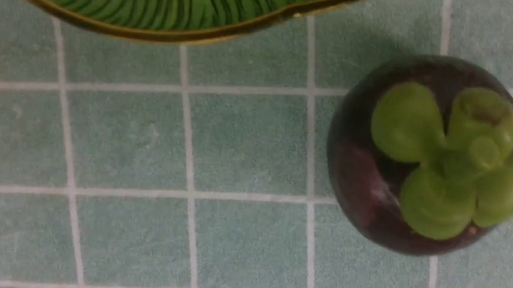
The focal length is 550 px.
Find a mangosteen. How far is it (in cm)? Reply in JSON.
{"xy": [429, 142], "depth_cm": 14.7}
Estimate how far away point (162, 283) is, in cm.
22.6
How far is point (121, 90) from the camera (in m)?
0.212
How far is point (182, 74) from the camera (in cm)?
20.9
